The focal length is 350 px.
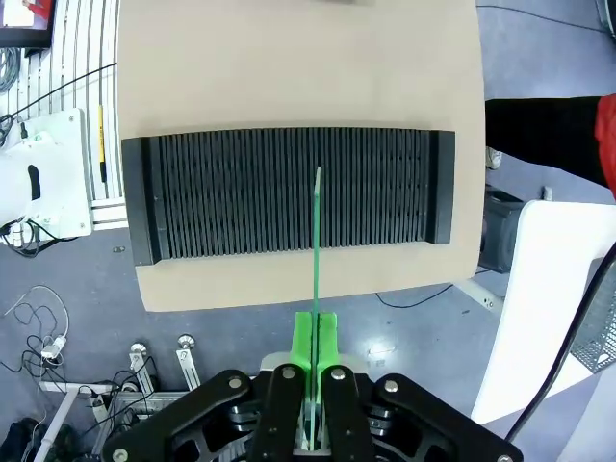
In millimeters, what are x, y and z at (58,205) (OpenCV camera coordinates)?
(-468, -66, 527)

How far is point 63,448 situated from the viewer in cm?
141.6

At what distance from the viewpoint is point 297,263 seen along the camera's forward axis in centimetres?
53.4

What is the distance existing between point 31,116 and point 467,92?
82.5 cm

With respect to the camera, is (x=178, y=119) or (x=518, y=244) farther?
(x=518, y=244)

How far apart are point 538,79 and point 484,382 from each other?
1648 millimetres

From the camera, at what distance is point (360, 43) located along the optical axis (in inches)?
18.19

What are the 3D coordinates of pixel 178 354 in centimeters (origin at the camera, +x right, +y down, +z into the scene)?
(-57.5, 50.8, 141.0)

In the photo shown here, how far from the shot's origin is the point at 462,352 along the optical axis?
6.104 ft

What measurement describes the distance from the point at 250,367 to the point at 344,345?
1.562 feet

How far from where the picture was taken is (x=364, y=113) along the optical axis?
49.3 centimetres

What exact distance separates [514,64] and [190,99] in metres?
1.72

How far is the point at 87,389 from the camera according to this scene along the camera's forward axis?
143.8 cm

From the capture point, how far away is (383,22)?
0.46 metres

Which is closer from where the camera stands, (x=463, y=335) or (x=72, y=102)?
(x=72, y=102)

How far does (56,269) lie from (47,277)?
0.251ft

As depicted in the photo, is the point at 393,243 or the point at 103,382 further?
the point at 103,382

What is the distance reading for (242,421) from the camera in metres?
0.10

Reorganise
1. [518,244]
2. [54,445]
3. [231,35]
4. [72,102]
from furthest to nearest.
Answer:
[54,445] > [518,244] > [72,102] > [231,35]

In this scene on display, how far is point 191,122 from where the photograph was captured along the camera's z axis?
1.491ft

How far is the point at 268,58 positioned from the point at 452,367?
2.00 m

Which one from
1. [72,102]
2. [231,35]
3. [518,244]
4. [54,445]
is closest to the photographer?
[231,35]

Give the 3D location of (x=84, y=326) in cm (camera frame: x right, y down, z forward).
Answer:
(-107.2, 41.3, 137.9)
